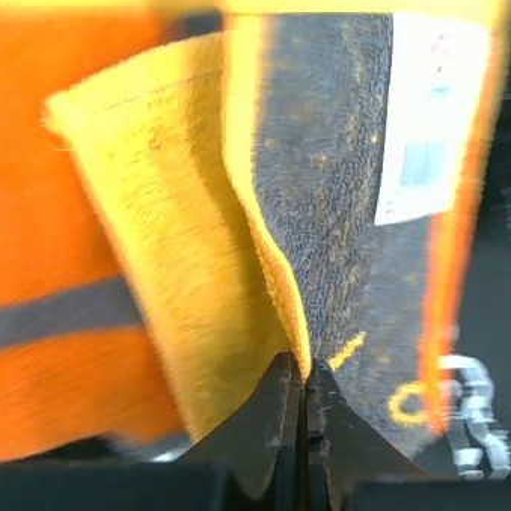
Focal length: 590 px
1. Length of the sewn label (longest side)?
A: 3.1 cm B: 4.8 cm C: 2.0 cm
B: 4.8 cm
2. What's the depth to the sewn label?
A: 7.2 cm B: 3.6 cm C: 14.4 cm
C: 14.4 cm
